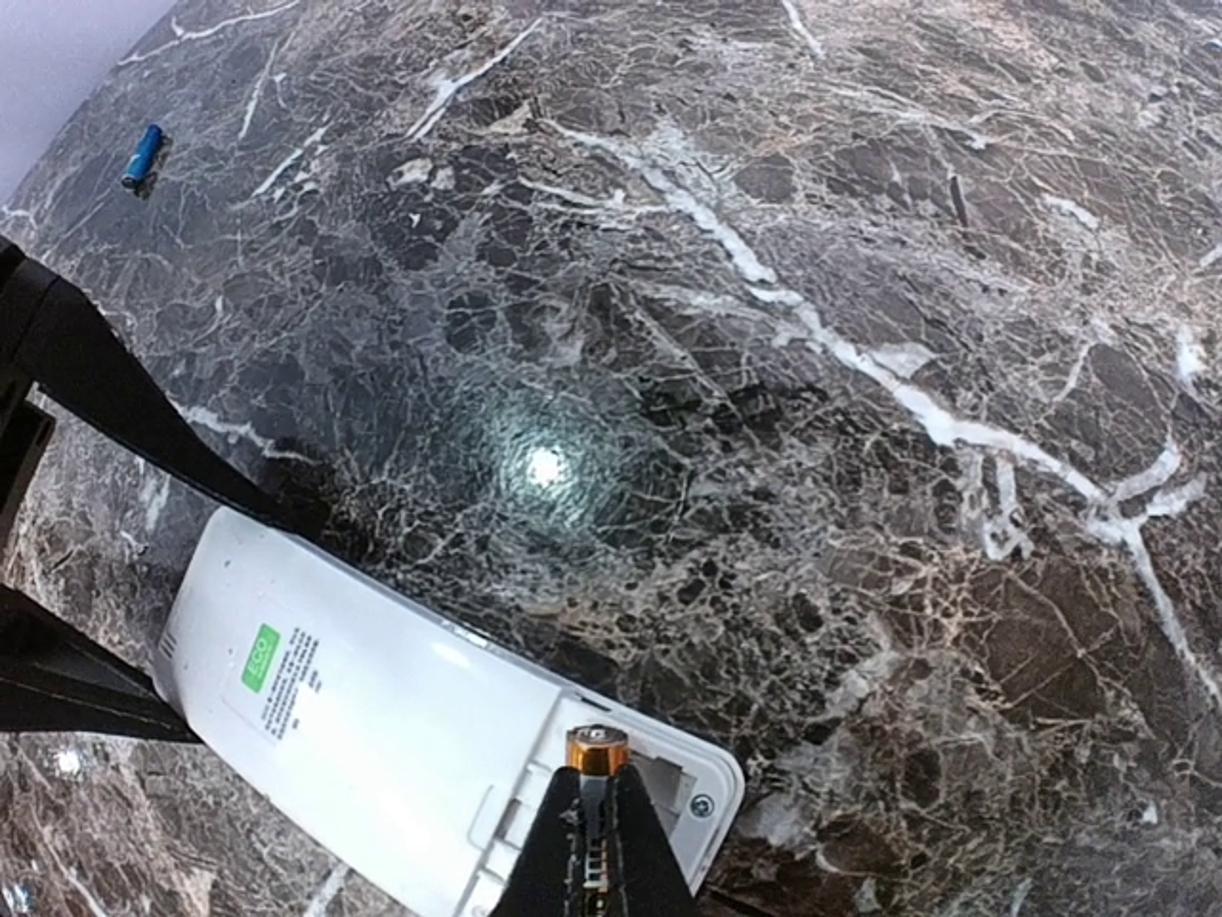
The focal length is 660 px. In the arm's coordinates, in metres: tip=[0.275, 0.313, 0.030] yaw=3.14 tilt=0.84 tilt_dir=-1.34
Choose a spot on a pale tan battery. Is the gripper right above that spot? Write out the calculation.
Pale tan battery: pixel (596, 746)
Spot straight below the gripper: (627, 775)
Error right in the picture ~ 0.001 m
Error up in the picture ~ 0.008 m
Picture right, in the arm's axes = (cos(yaw), sin(yaw)) = (cos(3.14), sin(3.14)) = (-1.000, 0.002)
Picture up, in the arm's axes = (-sin(yaw), cos(yaw)) = (-0.002, -1.000)
Move = error right * picture right + error up * picture up = 0.001 * (-1.000, 0.002) + 0.008 * (-0.002, -1.000) = (-0.001, -0.008) m
Target = tip + move = (0.275, 0.313) + (-0.001, -0.008) = (0.274, 0.305) m
Distance to move = sqrt((-0.001)**2 + (-0.008)**2) = 0.008 m
Lined up (within 0.02 m)? 0.008 < 0.02, so yes
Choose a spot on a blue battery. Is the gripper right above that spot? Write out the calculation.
Blue battery: pixel (149, 144)
Spot straight below the gripper: (627, 775)
Error right in the picture ~ -0.249 m
Error up in the picture ~ 0.268 m
Picture right, in the arm's axes = (cos(yaw), sin(yaw)) = (cos(3.14), sin(3.14)) = (-1.000, 0.002)
Picture up, in the arm's axes = (-sin(yaw), cos(yaw)) = (-0.002, -1.000)
Move = error right * picture right + error up * picture up = -0.249 * (-1.000, 0.002) + 0.268 * (-0.002, -1.000) = (0.248, -0.268) m
Target = tip + move = (0.275, 0.313) + (0.248, -0.268) = (0.523, 0.045) m
Distance to move = sqrt(0.248**2 + (-0.268)**2) = 0.365 m
Lined up (within 0.02 m)? 0.365 >= 0.02, so no
